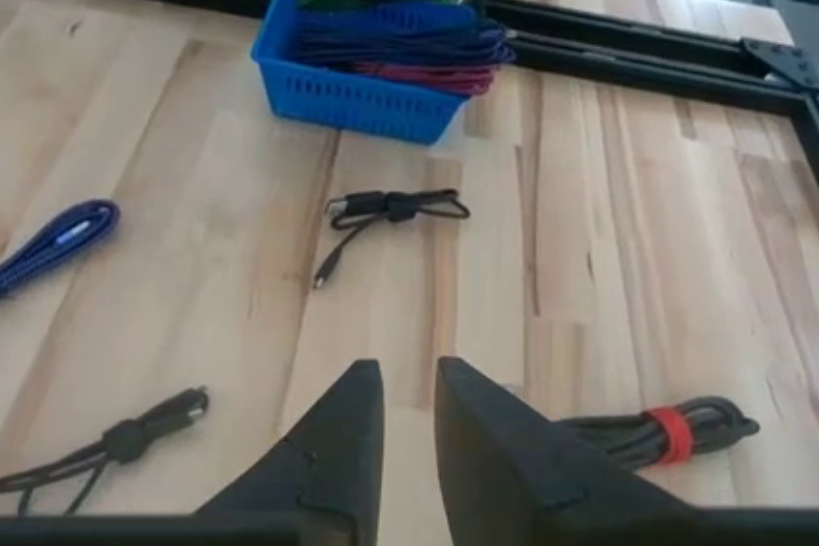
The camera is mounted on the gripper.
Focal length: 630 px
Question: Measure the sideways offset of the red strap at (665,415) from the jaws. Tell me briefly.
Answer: About 6.2 in to the right, I think.

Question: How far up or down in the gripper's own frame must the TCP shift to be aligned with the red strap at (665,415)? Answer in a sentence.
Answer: Move the gripper 5.3 in down.

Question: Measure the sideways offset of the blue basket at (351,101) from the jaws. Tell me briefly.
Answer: About 0.5 in to the left, I think.

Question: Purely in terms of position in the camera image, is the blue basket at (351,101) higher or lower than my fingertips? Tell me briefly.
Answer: In the camera image, the blue basket at (351,101) appears higher than the fingertips.

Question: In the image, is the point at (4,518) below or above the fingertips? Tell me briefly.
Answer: The point at (4,518) appears below the fingertips in the image.

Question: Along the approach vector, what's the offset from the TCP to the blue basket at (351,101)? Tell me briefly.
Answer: Around 14.3 in to go.

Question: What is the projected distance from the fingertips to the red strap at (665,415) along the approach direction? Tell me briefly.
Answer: Roughly 7.8 in.

